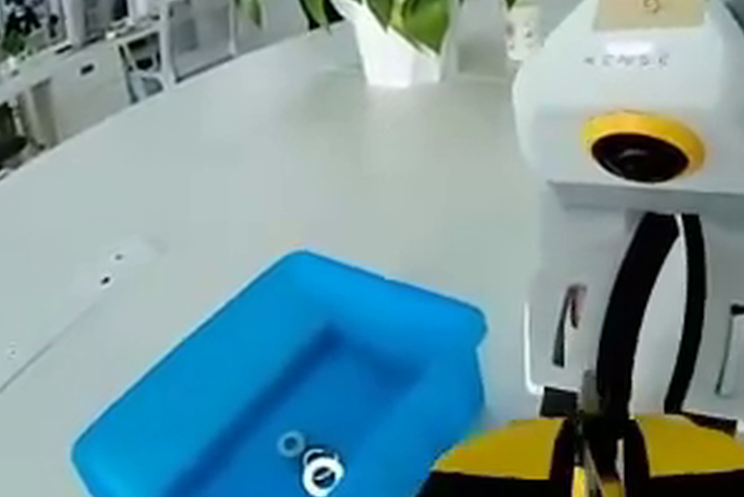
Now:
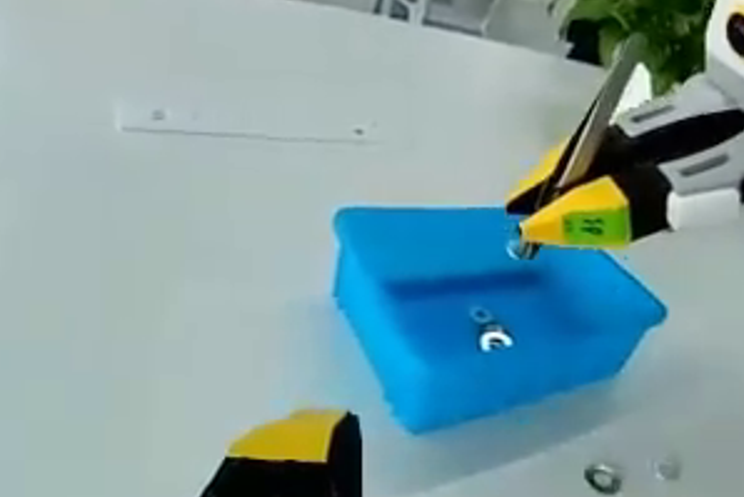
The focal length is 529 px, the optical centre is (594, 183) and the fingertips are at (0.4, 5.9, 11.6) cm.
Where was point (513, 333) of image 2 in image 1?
[334, 448]
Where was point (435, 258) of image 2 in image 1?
[207, 410]
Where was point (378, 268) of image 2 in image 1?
[145, 483]
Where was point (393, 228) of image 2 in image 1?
[145, 412]
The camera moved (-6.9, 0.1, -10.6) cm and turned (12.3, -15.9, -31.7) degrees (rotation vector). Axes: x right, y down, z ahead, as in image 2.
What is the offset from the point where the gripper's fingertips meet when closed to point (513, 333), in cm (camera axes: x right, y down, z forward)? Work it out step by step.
Match in image 1: (334, 448)
Lens distortion: too large to triangulate
Estimated depth ≈ 31.0 cm
Right of the camera ≈ -4.9 cm
Down from the camera ≈ 9.2 cm
From the fingertips = (right, down, depth) − fingertips = (-4.9, 9.2, 31.0) − (0.4, 5.9, 11.6) = (-5.3, 3.3, 19.4) cm
Between the fingers? no
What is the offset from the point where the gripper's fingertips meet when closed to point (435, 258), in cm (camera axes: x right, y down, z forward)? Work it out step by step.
Match in image 1: (207, 410)
Lens distortion: too large to triangulate
Estimated depth ≈ 31.8 cm
Right of the camera ≈ -9.9 cm
Down from the camera ≈ 4.7 cm
From the fingertips = (right, down, depth) − fingertips = (-9.9, 4.7, 31.8) − (0.4, 5.9, 11.6) = (-10.3, -1.2, 20.2) cm
Between the fingers? no
